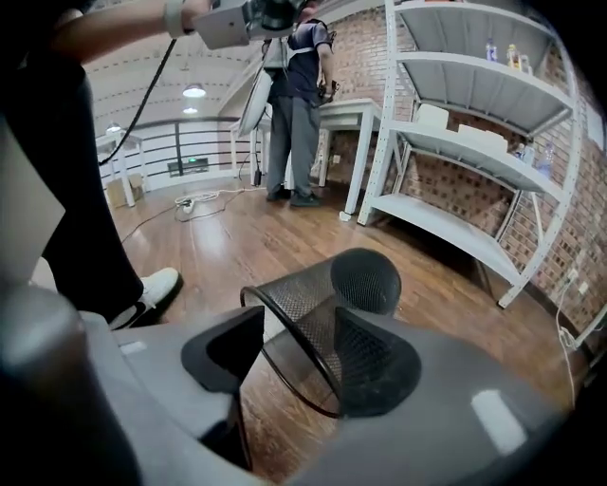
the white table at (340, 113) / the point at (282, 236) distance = 898 millimetres
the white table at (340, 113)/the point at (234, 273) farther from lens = The white table at (340, 113)
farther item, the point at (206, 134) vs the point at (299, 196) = The point at (206, 134)
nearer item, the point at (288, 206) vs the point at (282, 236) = The point at (282, 236)
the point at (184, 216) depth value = 772 millimetres
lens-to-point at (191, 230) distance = 641 millimetres
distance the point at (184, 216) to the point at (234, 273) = 687 millimetres
